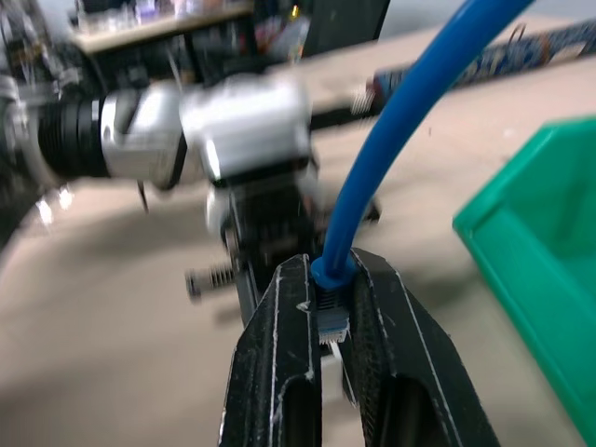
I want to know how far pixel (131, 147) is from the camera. About 23.3 centimetres.
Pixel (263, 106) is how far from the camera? About 14.7 centimetres.
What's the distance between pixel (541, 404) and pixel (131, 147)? About 25.1 centimetres.
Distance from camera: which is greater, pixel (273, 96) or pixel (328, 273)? Pixel (273, 96).
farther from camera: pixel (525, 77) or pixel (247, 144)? Pixel (525, 77).
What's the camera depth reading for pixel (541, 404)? About 14.4 centimetres.
